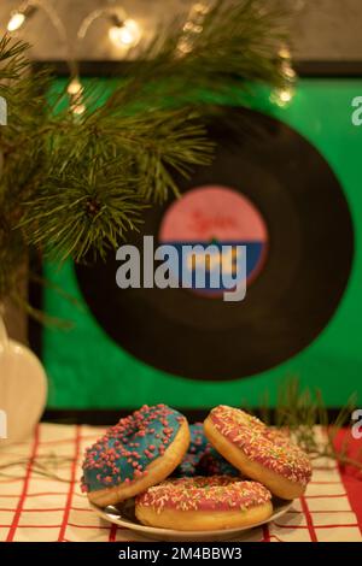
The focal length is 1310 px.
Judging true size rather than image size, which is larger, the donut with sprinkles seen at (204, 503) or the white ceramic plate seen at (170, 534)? white ceramic plate
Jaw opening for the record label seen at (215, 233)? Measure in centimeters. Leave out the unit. 9.9
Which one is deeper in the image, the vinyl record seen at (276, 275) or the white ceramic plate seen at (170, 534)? vinyl record
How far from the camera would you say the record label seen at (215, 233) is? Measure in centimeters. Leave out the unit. 120.7
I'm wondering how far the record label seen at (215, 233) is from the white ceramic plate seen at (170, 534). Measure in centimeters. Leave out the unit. 35.2
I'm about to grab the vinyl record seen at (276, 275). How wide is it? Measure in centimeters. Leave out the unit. 24.6
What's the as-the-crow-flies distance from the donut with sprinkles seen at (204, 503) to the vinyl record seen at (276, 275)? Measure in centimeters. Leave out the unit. 32.6
